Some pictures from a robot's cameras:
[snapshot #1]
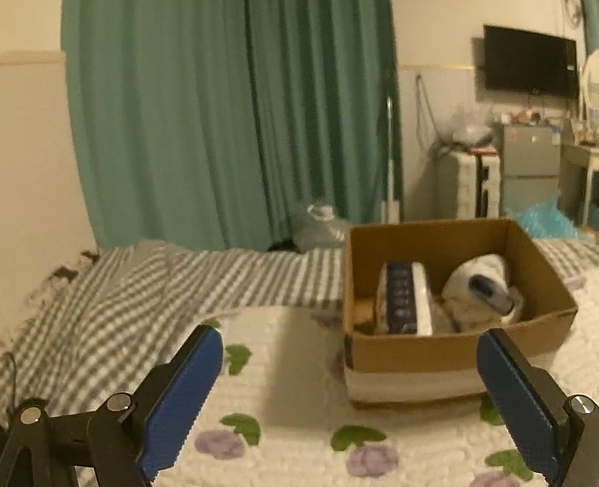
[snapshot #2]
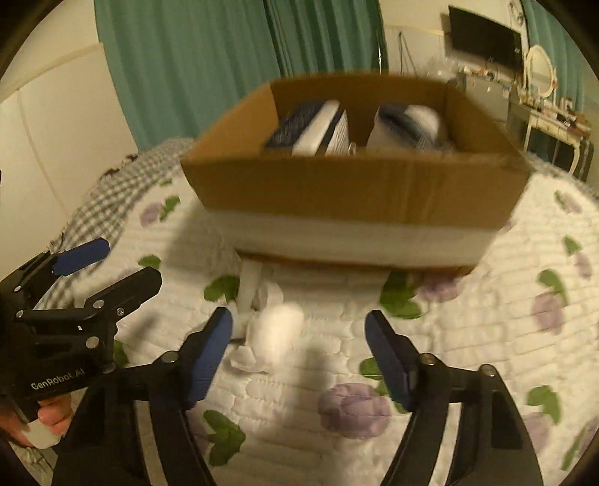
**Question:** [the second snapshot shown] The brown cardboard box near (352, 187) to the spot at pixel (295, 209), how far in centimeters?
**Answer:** ~3.6 centimeters

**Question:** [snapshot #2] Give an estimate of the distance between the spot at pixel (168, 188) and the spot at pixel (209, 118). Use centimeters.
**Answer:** ~92.7 centimeters

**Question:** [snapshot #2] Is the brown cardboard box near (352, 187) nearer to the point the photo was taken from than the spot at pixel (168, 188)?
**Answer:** yes

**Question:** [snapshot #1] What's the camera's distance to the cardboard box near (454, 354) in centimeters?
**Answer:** ~25.0 centimeters

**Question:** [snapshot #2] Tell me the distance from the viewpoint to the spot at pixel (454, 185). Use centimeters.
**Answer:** ~9.0 centimeters

